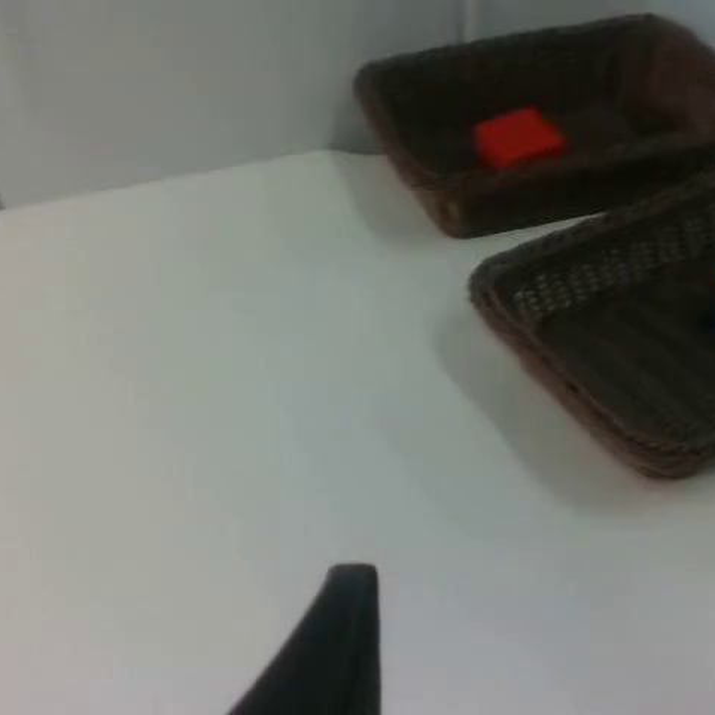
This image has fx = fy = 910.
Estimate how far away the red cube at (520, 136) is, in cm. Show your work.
Real size ≈ 5.9 cm
Edges: (476, 149), (554, 127)
Apparent size = √((554 - 476)² + (149 - 127)²) = 81 px
Distance = focal length × real size / apparent size = 910 × 5.9 / 81 = 66.3 cm
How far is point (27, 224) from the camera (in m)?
0.72
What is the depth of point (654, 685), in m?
0.43
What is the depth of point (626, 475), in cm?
52.5
